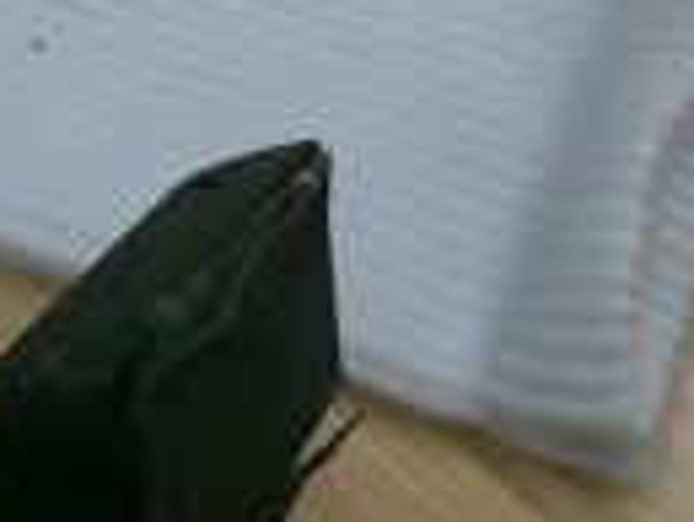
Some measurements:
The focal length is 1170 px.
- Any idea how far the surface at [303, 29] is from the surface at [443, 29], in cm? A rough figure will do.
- 2 cm
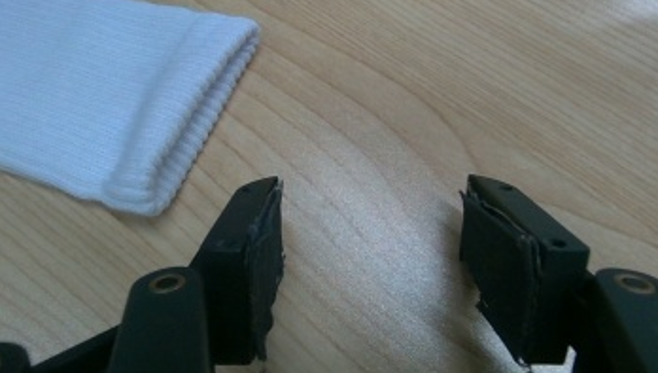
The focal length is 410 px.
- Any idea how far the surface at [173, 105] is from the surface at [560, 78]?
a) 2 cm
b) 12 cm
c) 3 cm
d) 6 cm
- b
